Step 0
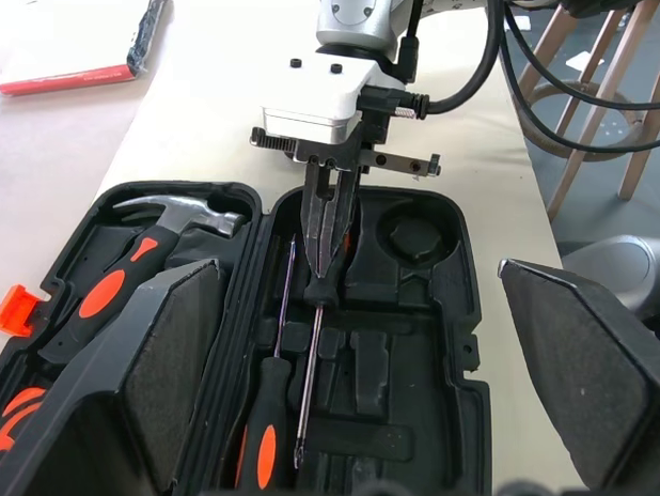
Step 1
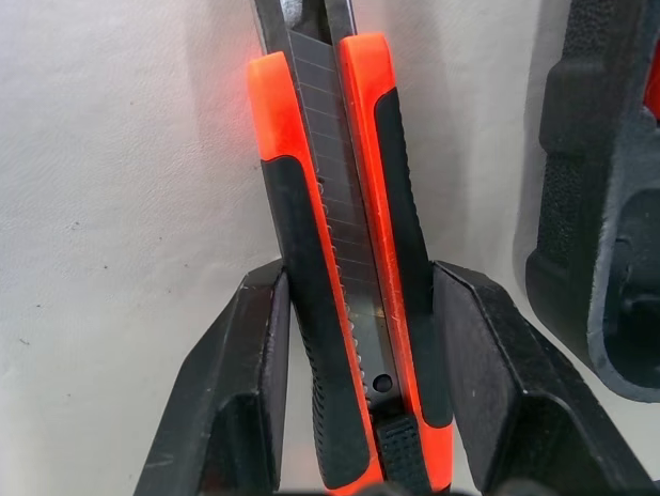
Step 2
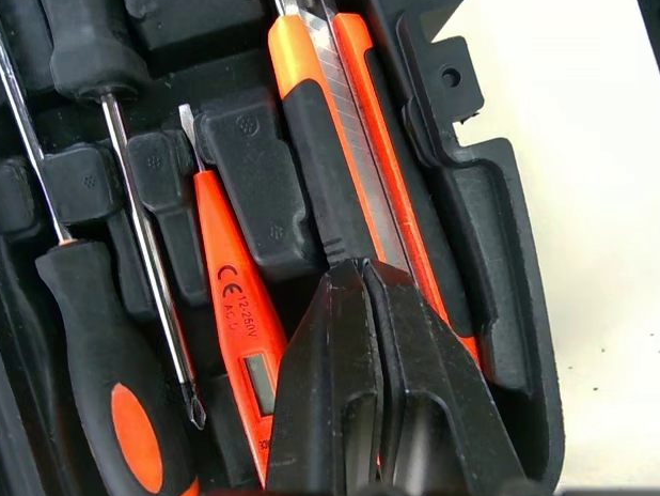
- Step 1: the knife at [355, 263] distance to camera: 3.8 in.
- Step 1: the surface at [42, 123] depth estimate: 3.5 in.
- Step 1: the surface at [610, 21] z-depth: 3.1 in.
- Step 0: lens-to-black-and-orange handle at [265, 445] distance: 8.4 in.
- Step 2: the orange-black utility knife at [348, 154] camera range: 4.4 in.
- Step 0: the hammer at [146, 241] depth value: 11.1 in.
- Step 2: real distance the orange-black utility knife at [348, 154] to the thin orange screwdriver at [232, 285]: 1.8 in.
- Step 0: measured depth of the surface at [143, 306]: 2.8 in.
